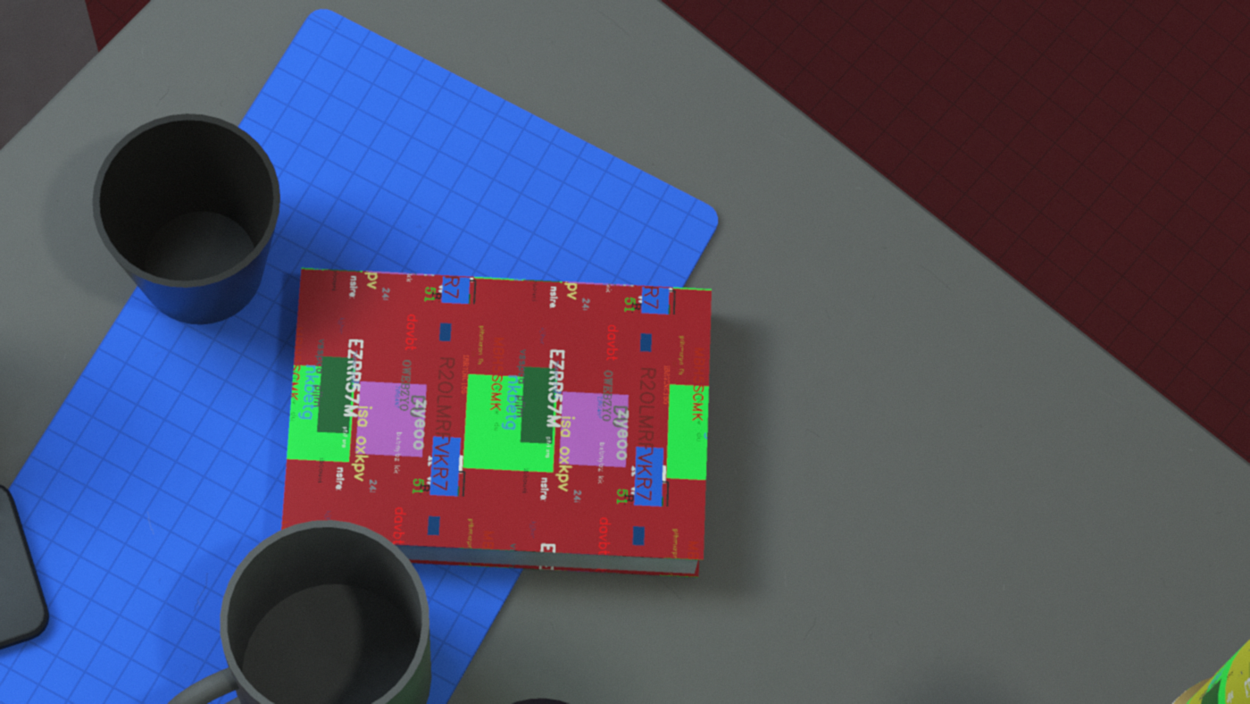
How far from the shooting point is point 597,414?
1391mm

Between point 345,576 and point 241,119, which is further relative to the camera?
point 241,119

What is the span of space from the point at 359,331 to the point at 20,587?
0.186m

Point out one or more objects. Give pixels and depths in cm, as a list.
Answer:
- book (504,419): 138.8 cm

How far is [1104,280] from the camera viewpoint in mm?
2456

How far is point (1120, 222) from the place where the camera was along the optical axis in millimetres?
2472

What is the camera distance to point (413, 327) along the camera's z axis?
140.0 cm

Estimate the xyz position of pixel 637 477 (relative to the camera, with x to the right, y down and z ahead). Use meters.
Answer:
(0.006, 0.055, 1.382)

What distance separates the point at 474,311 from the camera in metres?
1.404

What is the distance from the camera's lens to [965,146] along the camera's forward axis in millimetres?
2487

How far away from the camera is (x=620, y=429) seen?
4.558 ft

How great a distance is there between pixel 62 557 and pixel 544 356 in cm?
23.2

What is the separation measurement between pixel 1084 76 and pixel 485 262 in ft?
3.826

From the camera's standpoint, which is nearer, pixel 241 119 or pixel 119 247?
pixel 119 247

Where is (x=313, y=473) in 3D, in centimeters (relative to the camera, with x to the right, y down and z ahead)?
(-13.7, 5.4, 137.6)

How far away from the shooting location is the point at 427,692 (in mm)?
1362

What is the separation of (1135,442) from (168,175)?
0.456 metres
